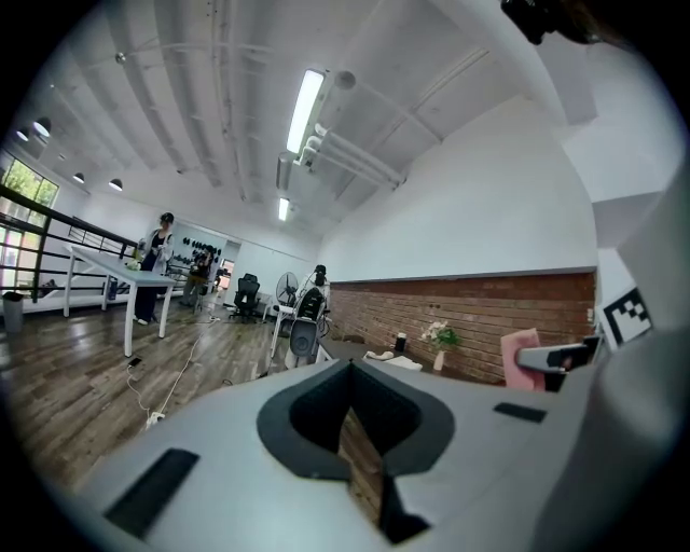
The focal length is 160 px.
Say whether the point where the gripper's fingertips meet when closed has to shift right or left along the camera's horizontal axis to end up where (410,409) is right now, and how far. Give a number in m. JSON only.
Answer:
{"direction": "right", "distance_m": 0.019}

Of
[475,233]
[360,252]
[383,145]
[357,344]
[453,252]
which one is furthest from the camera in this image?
[360,252]

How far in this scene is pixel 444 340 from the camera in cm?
92.7

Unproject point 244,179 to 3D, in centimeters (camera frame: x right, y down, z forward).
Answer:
(-258.2, -245.2, 334.1)

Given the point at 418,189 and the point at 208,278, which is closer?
the point at 418,189

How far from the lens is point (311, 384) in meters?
0.074

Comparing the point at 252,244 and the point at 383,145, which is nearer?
the point at 383,145

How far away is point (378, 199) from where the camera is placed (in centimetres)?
246.1

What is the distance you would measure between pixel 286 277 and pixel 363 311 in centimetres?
212.3

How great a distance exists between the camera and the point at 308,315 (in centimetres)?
198.6

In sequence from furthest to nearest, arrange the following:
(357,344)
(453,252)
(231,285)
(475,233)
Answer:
(231,285) > (357,344) > (453,252) > (475,233)

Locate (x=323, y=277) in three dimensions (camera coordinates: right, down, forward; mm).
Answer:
(-301, 14, 2134)

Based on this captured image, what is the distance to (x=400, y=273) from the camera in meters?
1.566

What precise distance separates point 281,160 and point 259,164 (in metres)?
1.546

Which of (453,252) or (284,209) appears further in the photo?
(284,209)

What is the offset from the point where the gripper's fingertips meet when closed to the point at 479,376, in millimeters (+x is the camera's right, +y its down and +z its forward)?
(827, 580, 648)

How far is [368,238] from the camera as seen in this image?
2.419 metres

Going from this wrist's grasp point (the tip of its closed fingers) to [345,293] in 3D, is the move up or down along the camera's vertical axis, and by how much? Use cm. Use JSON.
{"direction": "down", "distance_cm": 26.0}

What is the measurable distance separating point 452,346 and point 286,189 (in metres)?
3.307

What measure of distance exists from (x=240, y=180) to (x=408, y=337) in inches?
190.64

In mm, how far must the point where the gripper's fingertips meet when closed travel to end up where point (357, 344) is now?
1266

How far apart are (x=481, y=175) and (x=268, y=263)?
4.855 meters

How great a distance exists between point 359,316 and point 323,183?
2536mm

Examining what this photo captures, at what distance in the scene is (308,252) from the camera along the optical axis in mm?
4959

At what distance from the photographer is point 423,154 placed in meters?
1.683

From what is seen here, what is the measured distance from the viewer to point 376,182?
6.693 ft

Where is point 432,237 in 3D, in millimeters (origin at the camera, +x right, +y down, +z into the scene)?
(749, -339, 1298)
